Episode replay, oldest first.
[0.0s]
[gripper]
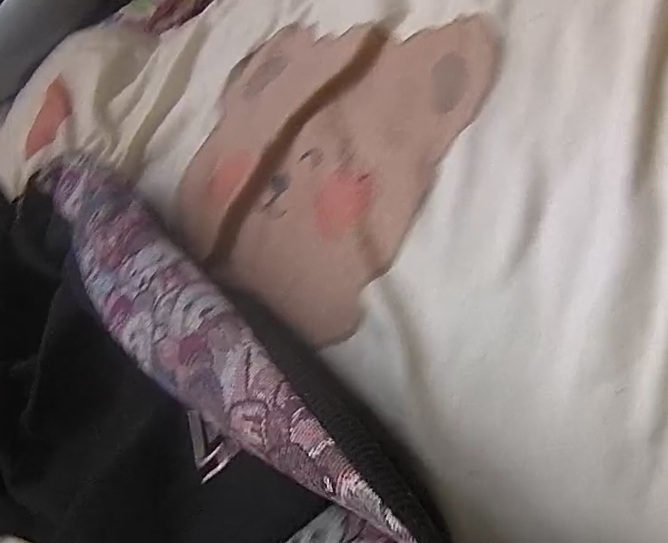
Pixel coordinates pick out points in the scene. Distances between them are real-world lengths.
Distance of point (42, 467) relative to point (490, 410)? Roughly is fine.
Roughly 27 cm
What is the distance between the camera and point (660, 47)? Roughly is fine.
Roughly 22 cm
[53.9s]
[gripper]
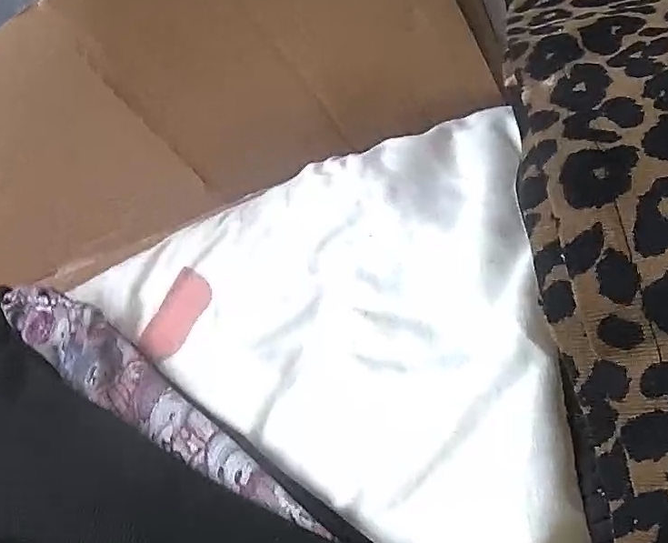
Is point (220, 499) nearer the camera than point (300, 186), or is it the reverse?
Point (220, 499)
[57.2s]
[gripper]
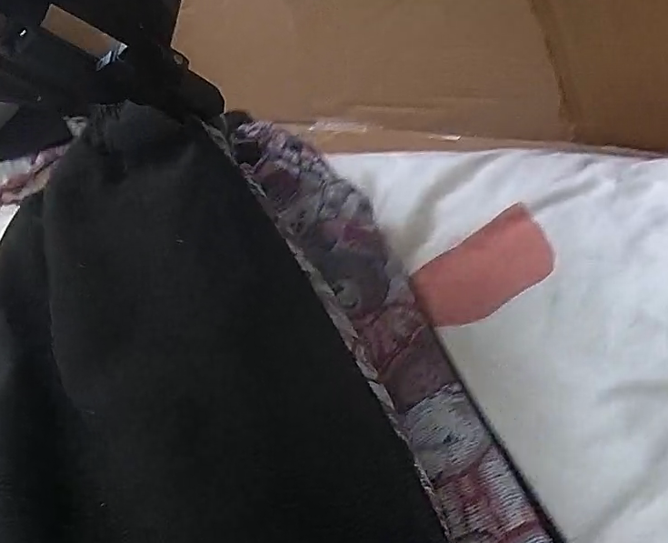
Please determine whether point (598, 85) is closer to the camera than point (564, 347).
No
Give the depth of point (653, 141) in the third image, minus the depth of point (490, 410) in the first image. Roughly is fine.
11 cm
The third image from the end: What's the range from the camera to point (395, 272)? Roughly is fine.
Roughly 26 cm
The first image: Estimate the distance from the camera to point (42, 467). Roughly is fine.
Roughly 35 cm
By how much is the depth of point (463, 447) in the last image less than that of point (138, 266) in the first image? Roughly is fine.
10 cm
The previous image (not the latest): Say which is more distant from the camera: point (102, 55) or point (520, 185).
Point (102, 55)
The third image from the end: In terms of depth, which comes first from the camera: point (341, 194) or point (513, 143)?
Point (513, 143)
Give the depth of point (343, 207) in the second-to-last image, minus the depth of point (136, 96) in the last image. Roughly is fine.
9 cm
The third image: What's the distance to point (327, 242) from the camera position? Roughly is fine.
Roughly 28 cm
